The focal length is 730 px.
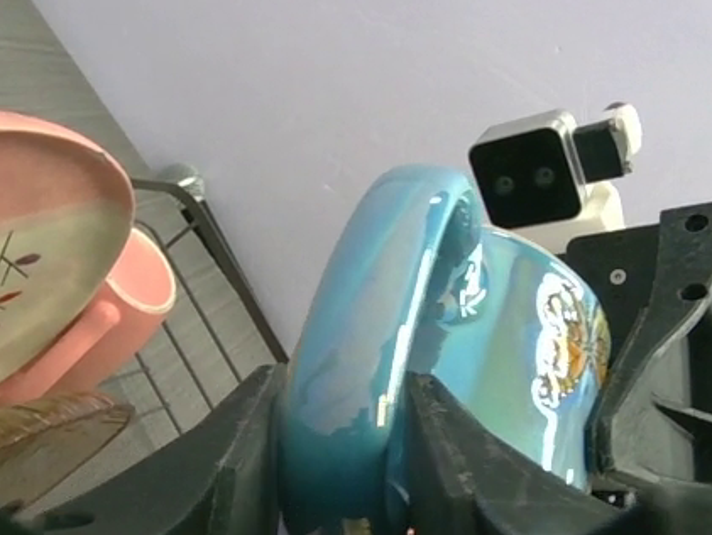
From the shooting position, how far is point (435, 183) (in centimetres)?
14.8

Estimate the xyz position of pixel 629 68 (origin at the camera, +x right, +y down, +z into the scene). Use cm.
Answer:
(24.1, -17.4, 64.7)

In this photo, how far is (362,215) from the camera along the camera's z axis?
14.5cm

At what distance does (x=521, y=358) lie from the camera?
0.547 feet

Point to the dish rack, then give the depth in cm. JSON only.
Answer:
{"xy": [227, 266], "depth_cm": 75.2}

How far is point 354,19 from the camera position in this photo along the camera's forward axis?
0.693 meters

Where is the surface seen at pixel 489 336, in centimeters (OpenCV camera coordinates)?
(3.0, 1.6, 16.5)

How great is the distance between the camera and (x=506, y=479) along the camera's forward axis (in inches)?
3.41

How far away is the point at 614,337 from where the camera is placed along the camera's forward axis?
245 millimetres

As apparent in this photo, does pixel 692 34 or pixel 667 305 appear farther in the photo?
pixel 692 34

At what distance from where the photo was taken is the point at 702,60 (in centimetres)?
63.2

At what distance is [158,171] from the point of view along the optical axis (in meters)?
0.768

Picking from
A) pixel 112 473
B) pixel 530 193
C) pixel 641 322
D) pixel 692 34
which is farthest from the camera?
pixel 692 34

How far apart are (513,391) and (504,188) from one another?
0.539 ft

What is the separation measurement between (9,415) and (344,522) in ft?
0.566

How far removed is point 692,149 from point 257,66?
411mm

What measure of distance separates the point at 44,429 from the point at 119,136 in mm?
527

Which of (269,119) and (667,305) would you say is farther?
(269,119)
